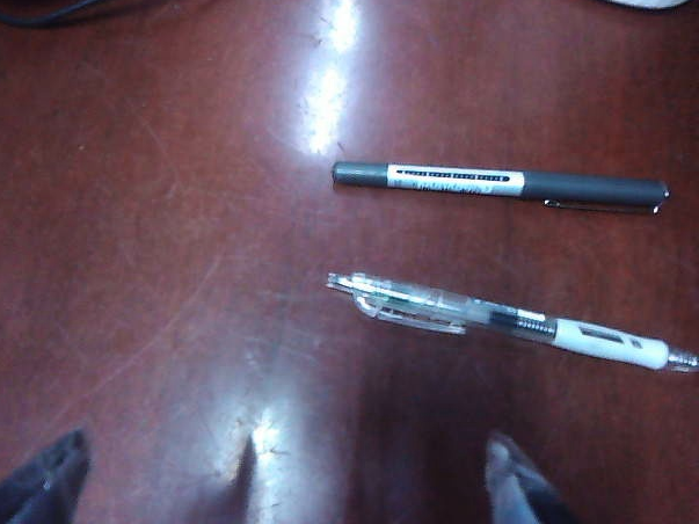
Input: Going straight to the silver pen at <388, 300> from the black pen at <561, 190>, does the wrist move toward the image's left or right side?
Output: left
Input: If this photo were rotated 180 degrees, would the black pen at <561, 190> end up to the left or right of the silver pen at <388, 300>?
Output: left
